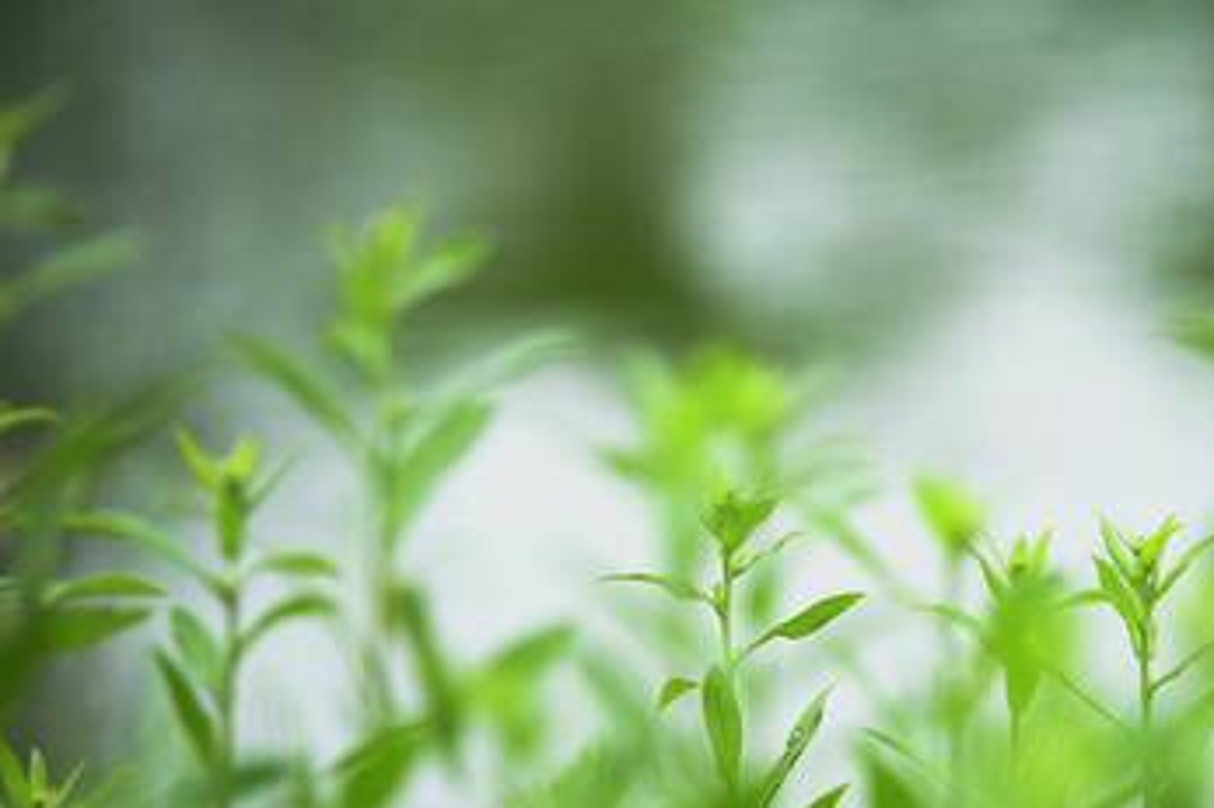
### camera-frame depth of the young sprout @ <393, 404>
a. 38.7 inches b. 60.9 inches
a. 38.7 inches

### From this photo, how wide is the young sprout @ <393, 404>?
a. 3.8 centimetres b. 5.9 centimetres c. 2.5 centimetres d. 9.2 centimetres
d. 9.2 centimetres

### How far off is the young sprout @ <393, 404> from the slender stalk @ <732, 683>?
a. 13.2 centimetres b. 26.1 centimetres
a. 13.2 centimetres

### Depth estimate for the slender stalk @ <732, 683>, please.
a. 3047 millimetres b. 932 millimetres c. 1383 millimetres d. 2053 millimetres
b. 932 millimetres

